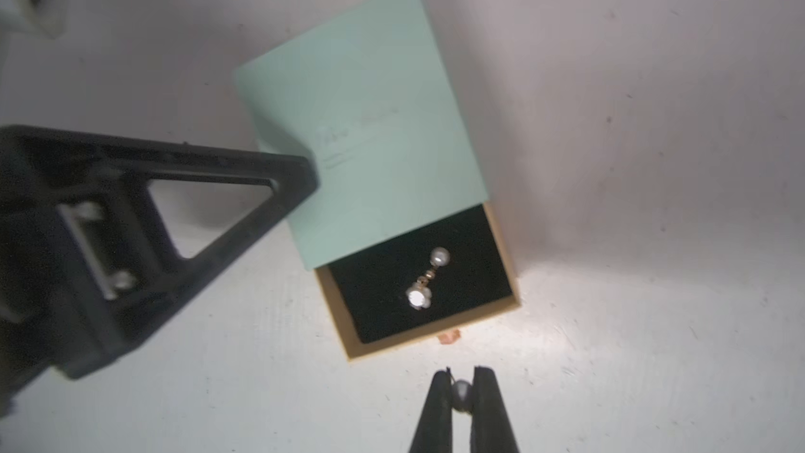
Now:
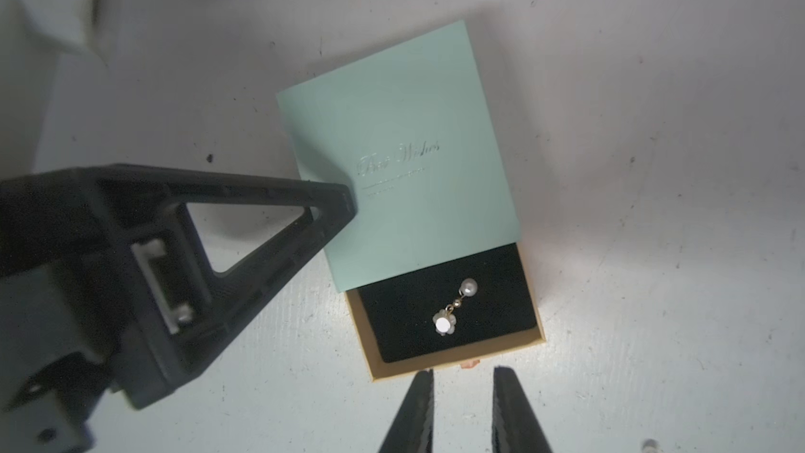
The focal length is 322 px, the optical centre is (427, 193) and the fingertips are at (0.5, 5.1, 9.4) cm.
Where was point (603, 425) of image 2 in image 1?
[593, 402]
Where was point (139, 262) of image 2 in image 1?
[68, 223]
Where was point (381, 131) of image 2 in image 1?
[344, 100]
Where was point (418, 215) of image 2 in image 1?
[386, 185]
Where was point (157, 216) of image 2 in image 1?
[90, 178]
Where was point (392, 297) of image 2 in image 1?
[363, 273]
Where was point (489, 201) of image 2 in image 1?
[456, 165]
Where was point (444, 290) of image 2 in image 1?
[416, 261]
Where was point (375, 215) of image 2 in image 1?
[338, 187]
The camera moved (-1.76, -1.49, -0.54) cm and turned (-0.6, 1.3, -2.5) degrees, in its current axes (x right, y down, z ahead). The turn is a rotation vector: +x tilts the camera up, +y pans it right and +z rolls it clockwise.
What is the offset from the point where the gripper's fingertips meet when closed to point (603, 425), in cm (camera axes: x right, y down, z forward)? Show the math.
Same point in image 1: (593, 402)
Lens distortion: small
Without the rotation = (593, 402) rotated by (0.6, -1.3, 2.5) degrees = (574, 402)
Parallax in x = 574 − 603 = -29 px
Pixels from centre = 574 − 427 = 147 px
Depth = (focal length × move right − pixels from centre × move ahead) / parallax = (322 × (-1.76) − 147 × (-0.54)) / (-29) = (-566.72 − (-79.38)) / (-29) = -487.34 / (-29) = 16.8 cm
Right of the camera ≈ 9.2 cm
Down from the camera ≈ 11.3 cm
From the fingertips = (right, down, depth) − fingertips = (9.2, 11.3, 16.8) − (0.5, 5.1, 9.4) = (8.7, 6.2, 7.4) cm
Would closing now pinch that exact spot? no
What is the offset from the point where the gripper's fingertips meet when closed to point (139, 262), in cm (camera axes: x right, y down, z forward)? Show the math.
Same point in image 1: (68, 223)
Lens distortion: small
Without the rotation = (68, 223) rotated by (0.6, -1.3, 2.5) degrees = (51, 204)
Parallax in x = 51 − 139 = -88 px
Pixels from centre = 51 − 427 = -376 px
Depth = (focal length × move right − pixels from centre × move ahead) / parallax = (322 × (-1.76) − (-376) × (-0.54)) / (-88) = (-566.72 − 203.04) / (-88) = -769.76 / (-88) = 8.7 cm
Right of the camera ≈ -7.9 cm
Down from the camera ≈ 1.7 cm
From the fingertips = (right, down, depth) − fingertips = (-7.9, 1.7, 8.7) − (0.5, 5.1, 9.4) = (-8.4, -3.4, -0.7) cm
Would closing now pinch that exact spot? no
